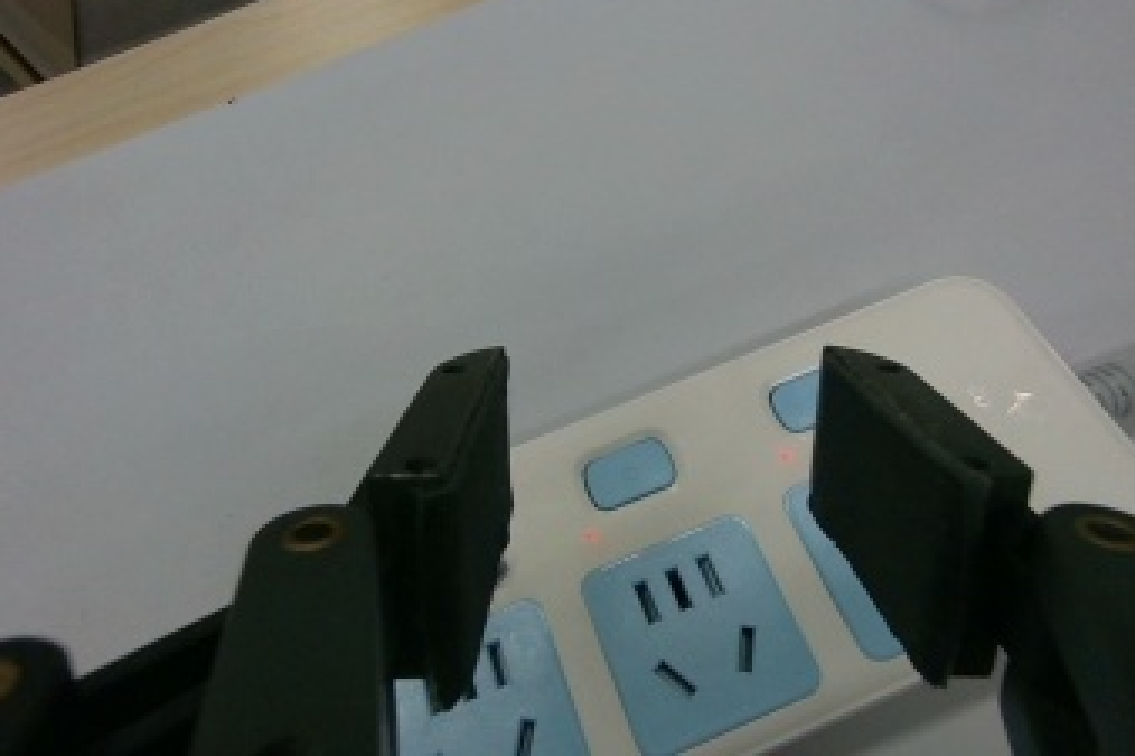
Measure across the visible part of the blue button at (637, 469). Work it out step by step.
True size ~ 1.8 cm
Edge pixels: (587, 489), (668, 457)
Size in pixels = sqrt((668 - 587)**2 + (489 - 457)**2) = 87 px
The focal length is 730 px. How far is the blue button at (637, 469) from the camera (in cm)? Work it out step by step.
Distance = focal length * true size / size in pixels = 730 * 1.8 / 87 = 15.1 cm
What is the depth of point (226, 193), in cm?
24.8
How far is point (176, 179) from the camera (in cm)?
25.5
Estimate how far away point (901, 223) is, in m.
0.211
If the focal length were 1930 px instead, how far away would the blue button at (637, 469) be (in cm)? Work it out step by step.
Distance = focal length * true size / size in pixels = 1930 * 1.8 / 87 = 39.9 cm
